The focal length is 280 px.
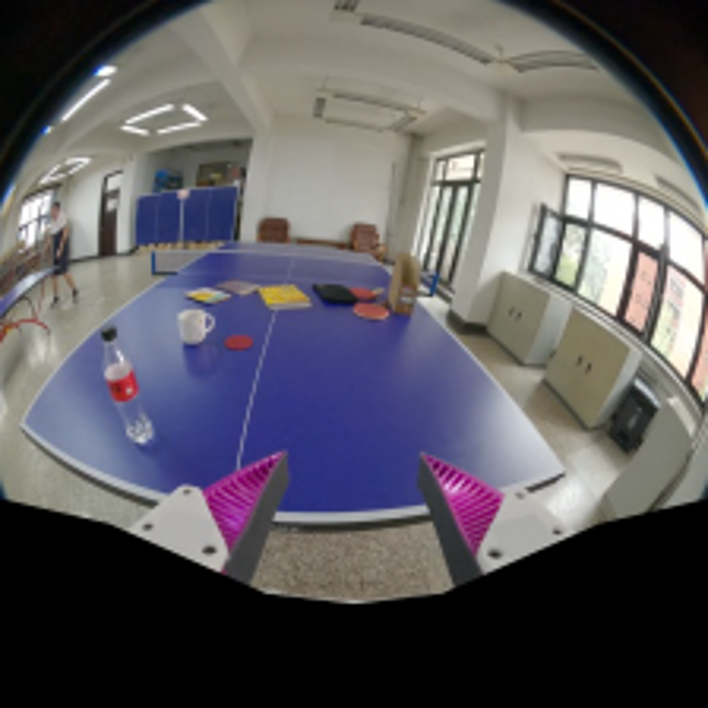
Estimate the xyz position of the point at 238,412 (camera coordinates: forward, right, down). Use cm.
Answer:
(55.8, -25.3, 12.9)

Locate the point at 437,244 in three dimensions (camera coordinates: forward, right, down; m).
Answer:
(5.374, 1.767, -2.295)

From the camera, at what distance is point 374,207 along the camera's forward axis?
615.1 centimetres

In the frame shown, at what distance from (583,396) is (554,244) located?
8.336 feet

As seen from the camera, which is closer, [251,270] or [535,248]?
[251,270]

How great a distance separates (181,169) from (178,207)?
2.43 metres

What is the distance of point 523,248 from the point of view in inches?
121.61

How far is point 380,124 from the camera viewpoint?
180.72 inches

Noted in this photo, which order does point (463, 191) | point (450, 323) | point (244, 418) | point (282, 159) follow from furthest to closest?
1. point (282, 159)
2. point (463, 191)
3. point (450, 323)
4. point (244, 418)

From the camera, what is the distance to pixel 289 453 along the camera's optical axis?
489 millimetres

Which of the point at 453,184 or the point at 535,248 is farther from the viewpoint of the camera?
the point at 453,184

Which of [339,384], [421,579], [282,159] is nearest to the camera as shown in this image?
[339,384]

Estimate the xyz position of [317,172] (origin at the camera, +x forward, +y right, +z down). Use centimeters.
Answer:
(546.6, -86.7, -426.4)

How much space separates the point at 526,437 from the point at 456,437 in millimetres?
227

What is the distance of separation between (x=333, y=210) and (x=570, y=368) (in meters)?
5.93

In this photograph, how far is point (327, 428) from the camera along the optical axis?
1.869 ft

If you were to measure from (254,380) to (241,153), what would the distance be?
28.105 ft

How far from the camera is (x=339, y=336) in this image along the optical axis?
97.2cm

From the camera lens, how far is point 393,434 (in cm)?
58.3

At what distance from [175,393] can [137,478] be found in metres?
0.26

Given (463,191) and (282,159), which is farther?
(282,159)

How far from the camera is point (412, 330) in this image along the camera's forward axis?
1.13m

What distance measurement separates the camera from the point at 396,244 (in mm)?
6713
